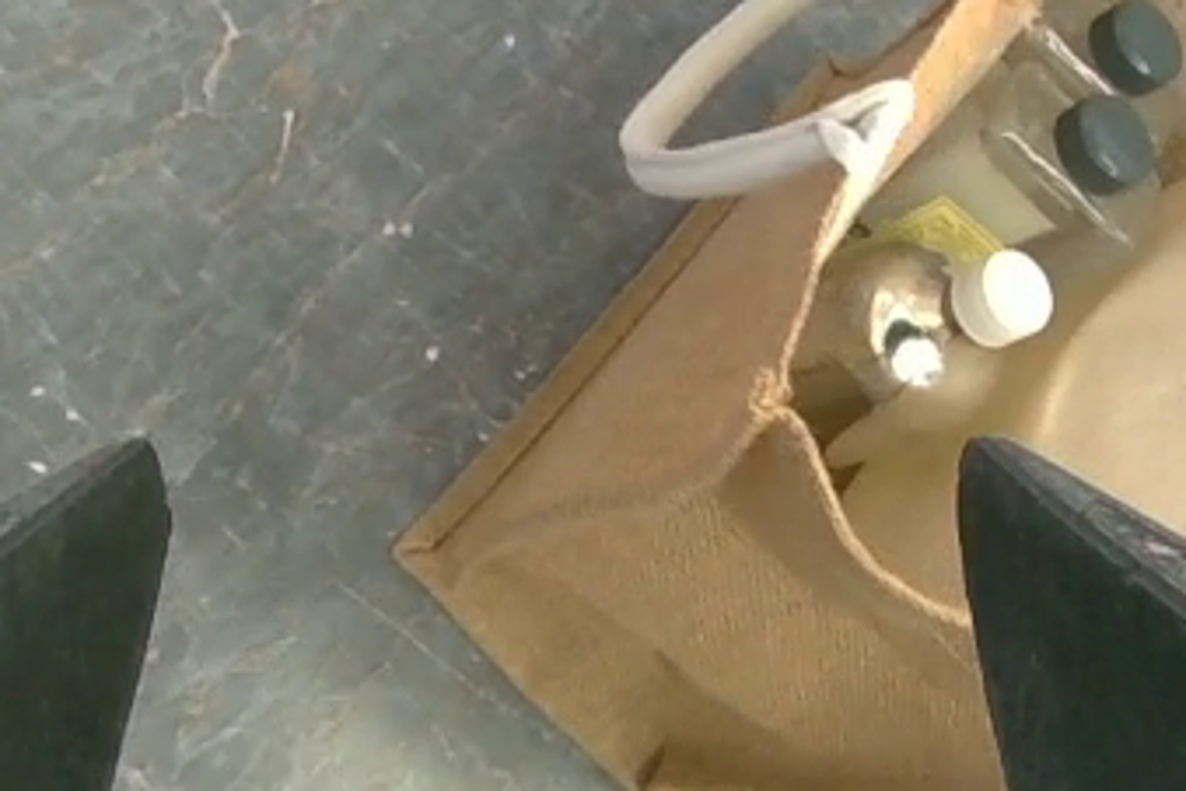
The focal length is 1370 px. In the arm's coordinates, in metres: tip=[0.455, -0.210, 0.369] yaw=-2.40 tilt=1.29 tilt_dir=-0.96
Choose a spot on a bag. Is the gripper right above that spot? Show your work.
Bag: at (729, 600)
Going straight down, the gripper lands at: (126, 702)
Gap right in the image ≈ 0.141 m
Gap up in the image ≈ 0.020 m
Image right, in the arm's axes = (cos(yaw), sin(yaw)) = (cos(-2.40), sin(-2.40)) = (-0.737, -0.675)
Image up, in the arm's axes = (-sin(yaw), cos(yaw)) = (0.675, -0.737)
Move = gap right · image right + gap up · image up = 0.141 · (-0.737, -0.675) + 0.020 · (0.675, -0.737) = (-0.090, -0.110) m
New position = tip + move = (0.455, -0.210) + (-0.090, -0.110) = (0.365, -0.320) m
Length of the move = √((-0.090)² + (-0.110)²) = 0.142 m
Lined up (within 0.02 m)? 0.142 ≥ 0.02, so no
